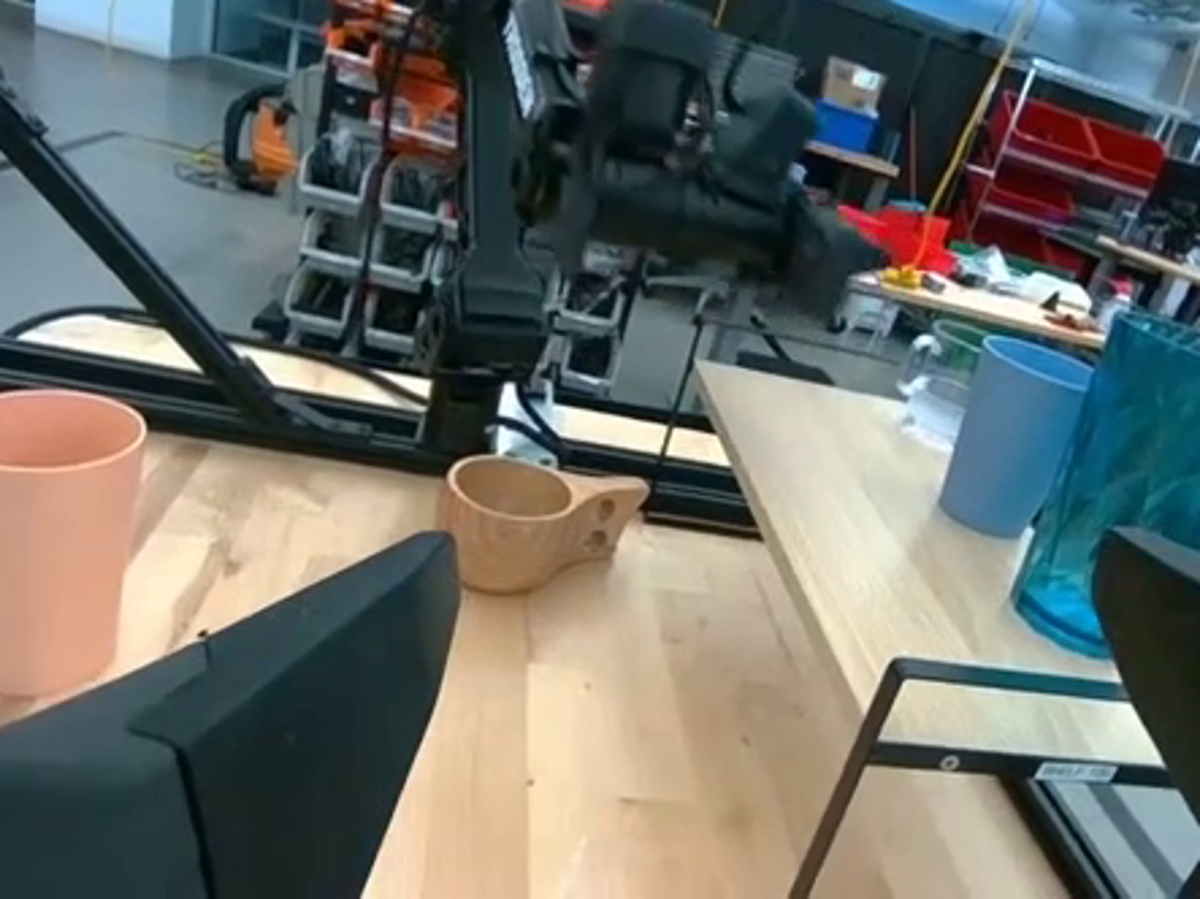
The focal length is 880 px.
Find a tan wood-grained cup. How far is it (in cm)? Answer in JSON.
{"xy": [532, 518], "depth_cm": 55.9}
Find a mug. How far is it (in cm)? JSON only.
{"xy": [935, 415], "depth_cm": 65.7}
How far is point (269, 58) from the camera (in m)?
5.369
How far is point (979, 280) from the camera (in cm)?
287.3
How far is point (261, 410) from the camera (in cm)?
65.3
